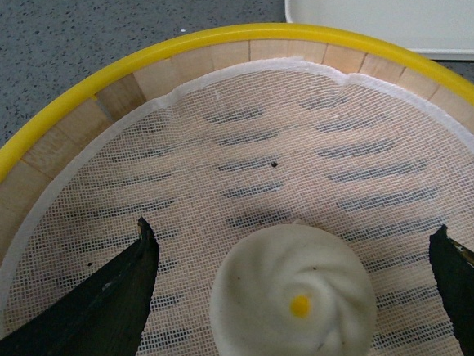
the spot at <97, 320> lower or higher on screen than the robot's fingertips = lower
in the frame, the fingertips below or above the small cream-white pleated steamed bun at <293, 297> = above
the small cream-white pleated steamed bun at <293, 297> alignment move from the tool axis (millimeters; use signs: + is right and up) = +1, -9
